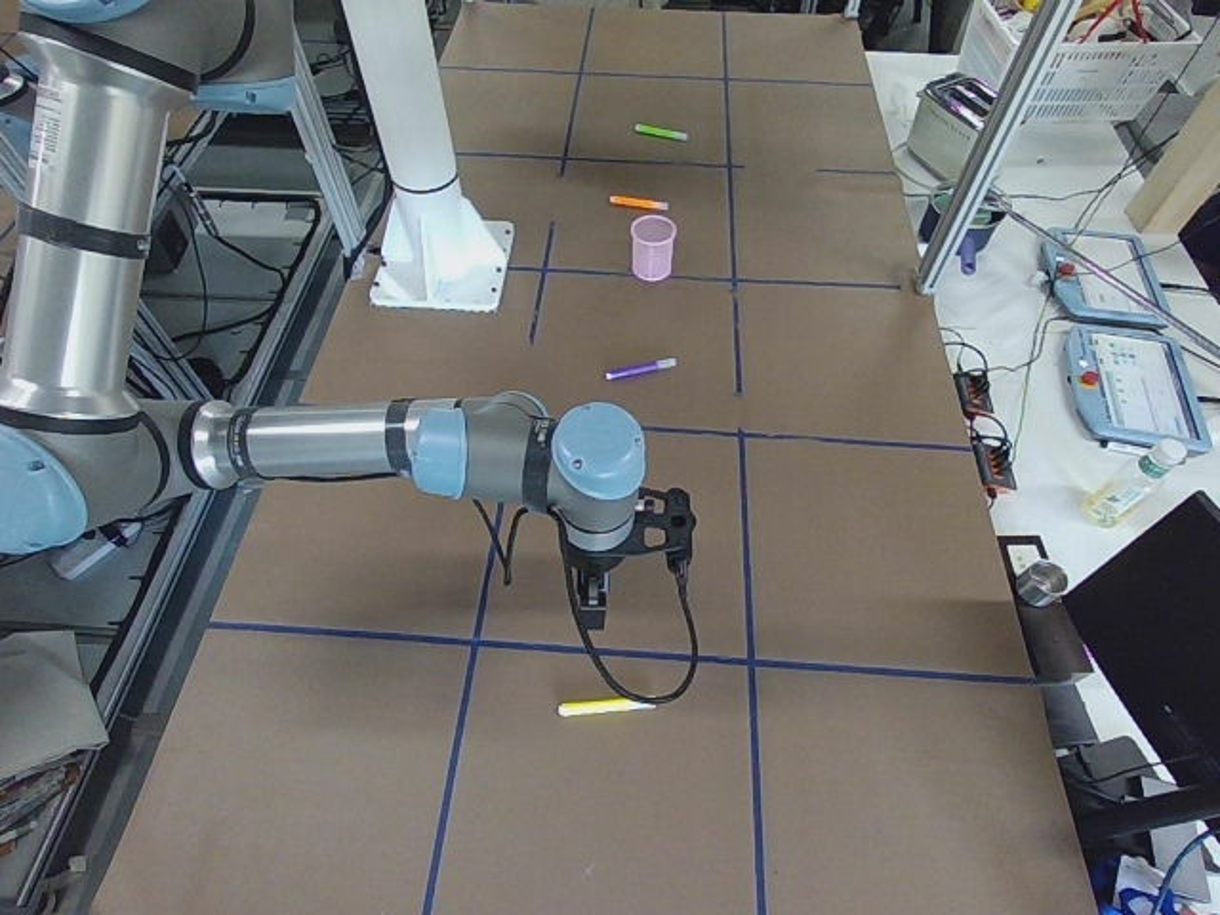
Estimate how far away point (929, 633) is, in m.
1.033
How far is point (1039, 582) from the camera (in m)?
1.088
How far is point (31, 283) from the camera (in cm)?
55.8
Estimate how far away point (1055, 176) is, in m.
1.861
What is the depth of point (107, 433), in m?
0.601
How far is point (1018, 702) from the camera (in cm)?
97.4
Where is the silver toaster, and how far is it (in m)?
(950, 111), 1.772 m
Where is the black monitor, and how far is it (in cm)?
(1148, 618), 85.8 cm
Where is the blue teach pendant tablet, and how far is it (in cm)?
(1097, 277), 150.9 cm
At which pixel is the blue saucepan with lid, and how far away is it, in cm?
(990, 210), 162.1 cm
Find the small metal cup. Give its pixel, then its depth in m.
(1041, 584), 1.087 m
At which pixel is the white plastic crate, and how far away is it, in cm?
(1114, 60), 184.2 cm
